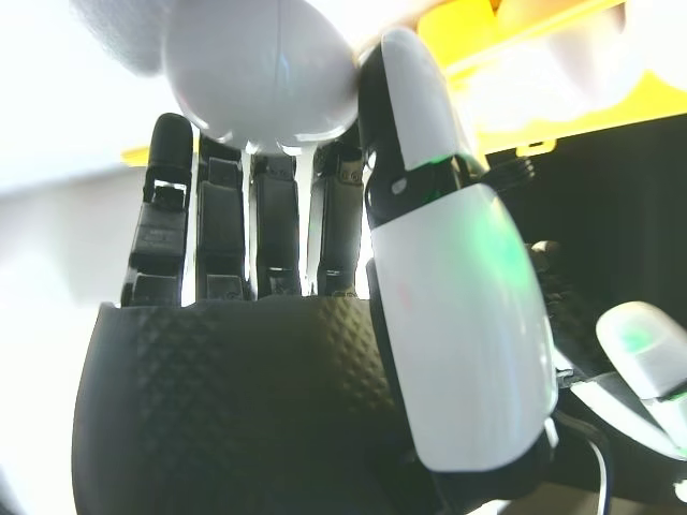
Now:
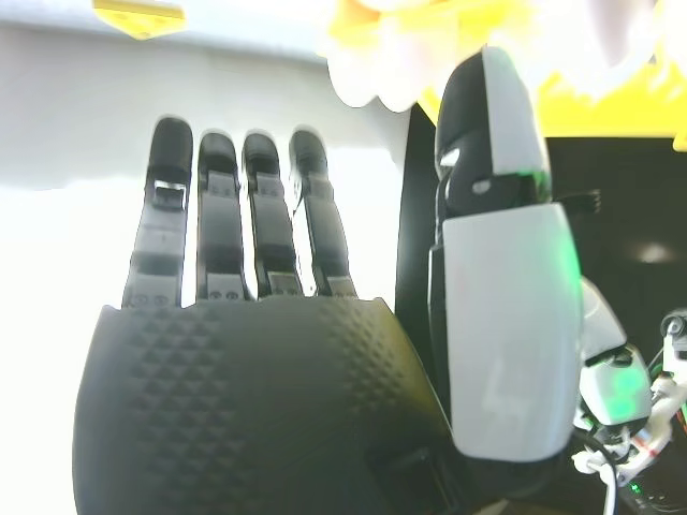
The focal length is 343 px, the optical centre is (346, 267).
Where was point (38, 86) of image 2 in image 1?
[93, 217]
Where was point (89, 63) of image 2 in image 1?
[127, 186]
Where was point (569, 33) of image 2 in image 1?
[526, 73]
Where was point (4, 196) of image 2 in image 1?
[88, 313]
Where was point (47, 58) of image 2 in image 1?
[95, 193]
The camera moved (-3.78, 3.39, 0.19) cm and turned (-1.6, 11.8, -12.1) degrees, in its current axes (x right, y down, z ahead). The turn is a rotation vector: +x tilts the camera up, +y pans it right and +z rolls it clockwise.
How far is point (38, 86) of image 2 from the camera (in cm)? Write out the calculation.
Same point in image 1: (93, 217)
Lens distortion: too large to triangulate
Estimated depth ≈ 25.9 cm
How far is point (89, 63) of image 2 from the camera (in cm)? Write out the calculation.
Same point in image 1: (127, 186)
Lens distortion: too large to triangulate
Estimated depth ≈ 27.2 cm
